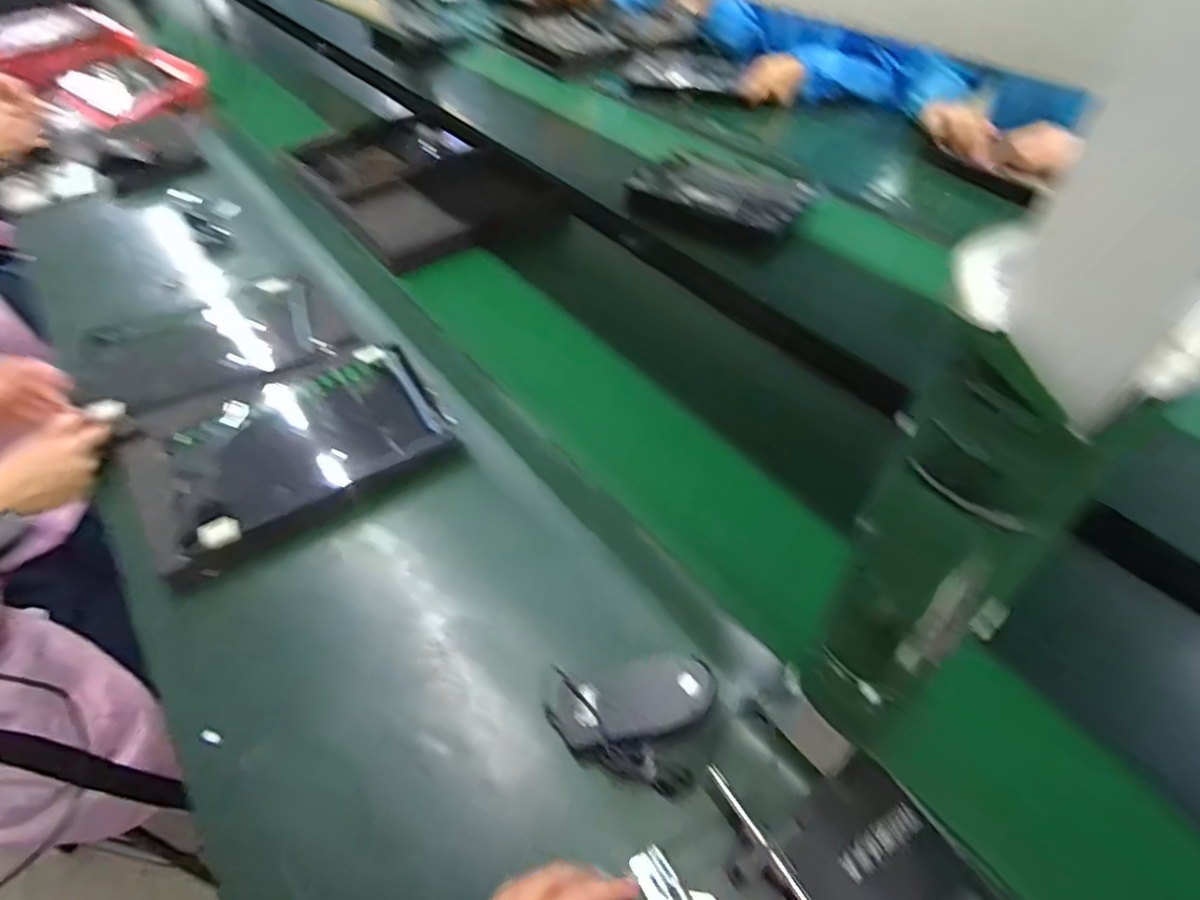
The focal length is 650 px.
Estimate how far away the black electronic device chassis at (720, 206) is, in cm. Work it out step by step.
Opposite edges: (626, 179), (802, 217)
Real size ≈ 26.4 cm
Apparent size = √((802 − 626)² + (217 − 179)²) = 180 px
Depth = focal length × real size / apparent size = 650 × 26.4 / 180 = 95.3 cm
